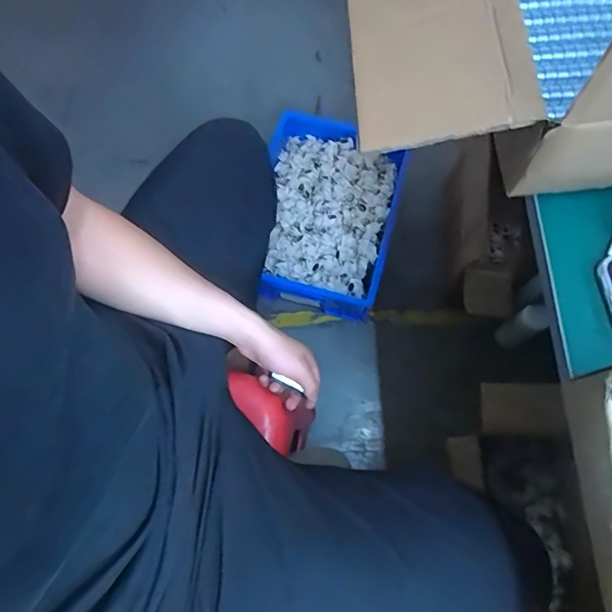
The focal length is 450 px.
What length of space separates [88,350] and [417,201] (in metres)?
0.919

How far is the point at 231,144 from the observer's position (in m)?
0.683

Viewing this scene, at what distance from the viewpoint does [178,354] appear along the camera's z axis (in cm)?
51.3

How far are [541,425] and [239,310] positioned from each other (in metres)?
0.687

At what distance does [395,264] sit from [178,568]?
89.3 cm

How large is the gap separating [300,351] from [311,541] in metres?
0.223

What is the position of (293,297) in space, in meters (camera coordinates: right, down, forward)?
(-0.033, -0.021, 1.168)

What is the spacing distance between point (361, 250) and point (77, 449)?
2.807 feet

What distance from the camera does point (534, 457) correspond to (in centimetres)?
93.5

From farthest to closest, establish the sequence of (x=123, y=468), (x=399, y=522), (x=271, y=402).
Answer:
1. (x=271, y=402)
2. (x=399, y=522)
3. (x=123, y=468)

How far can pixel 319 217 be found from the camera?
1082 millimetres

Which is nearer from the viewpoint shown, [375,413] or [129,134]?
[375,413]

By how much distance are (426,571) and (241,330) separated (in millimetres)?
319

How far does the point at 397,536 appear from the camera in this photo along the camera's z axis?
0.440 metres

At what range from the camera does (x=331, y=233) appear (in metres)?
1.075

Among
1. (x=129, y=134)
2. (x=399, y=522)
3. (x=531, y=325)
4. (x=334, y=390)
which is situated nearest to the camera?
(x=399, y=522)

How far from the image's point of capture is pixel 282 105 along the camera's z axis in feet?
5.950

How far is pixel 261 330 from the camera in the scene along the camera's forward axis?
561 mm

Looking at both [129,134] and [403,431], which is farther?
[129,134]

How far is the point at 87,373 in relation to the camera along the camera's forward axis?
12.91 inches

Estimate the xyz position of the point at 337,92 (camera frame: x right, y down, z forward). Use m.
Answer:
(0.108, -0.724, 1.533)

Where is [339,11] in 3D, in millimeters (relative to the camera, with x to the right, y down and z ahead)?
(112, -973, 1494)
